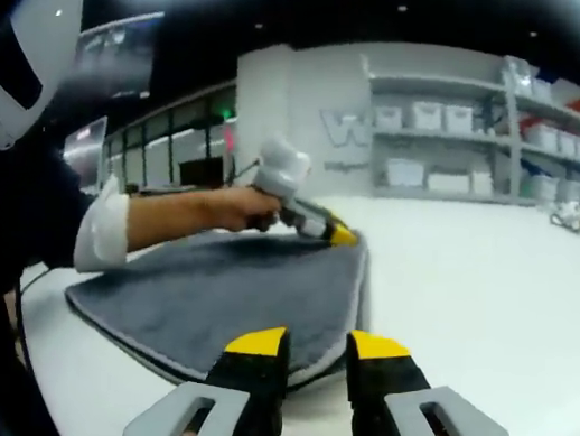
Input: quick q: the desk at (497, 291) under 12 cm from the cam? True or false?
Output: false
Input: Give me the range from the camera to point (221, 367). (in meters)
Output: 0.074 m, roughly.
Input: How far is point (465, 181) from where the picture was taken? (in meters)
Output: It's about 1.927 m away.
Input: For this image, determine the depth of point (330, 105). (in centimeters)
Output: It's 264.3 cm away.
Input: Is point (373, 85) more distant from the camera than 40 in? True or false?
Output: true
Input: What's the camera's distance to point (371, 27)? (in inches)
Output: Close to 78.9 in.
